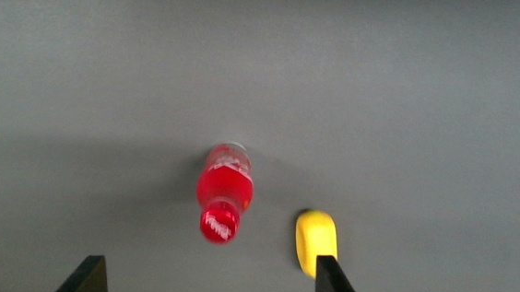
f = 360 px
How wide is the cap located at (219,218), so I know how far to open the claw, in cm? Maybe 3 cm.
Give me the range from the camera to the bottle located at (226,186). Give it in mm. Looks like 285 mm.
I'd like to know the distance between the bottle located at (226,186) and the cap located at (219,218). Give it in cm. Around 4 cm.
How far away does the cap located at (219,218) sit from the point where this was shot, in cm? It's roughly 25 cm from the lens.
